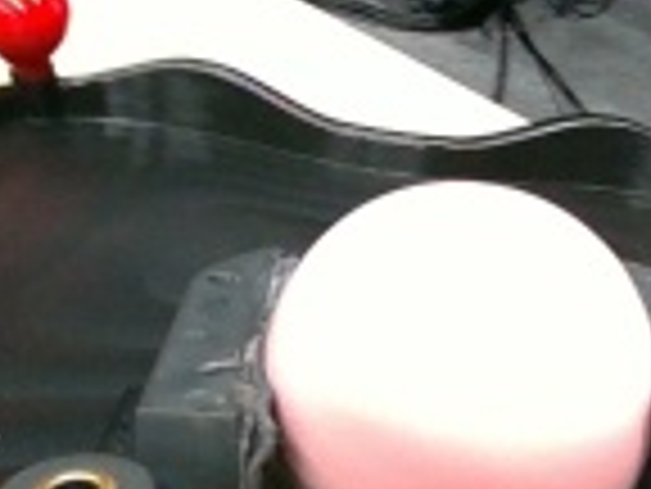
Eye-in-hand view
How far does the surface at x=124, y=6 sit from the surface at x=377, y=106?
approx 16.7 cm

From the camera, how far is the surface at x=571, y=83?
I'd say 170.1 cm.

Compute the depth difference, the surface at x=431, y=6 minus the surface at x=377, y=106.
By about 125.8 cm.

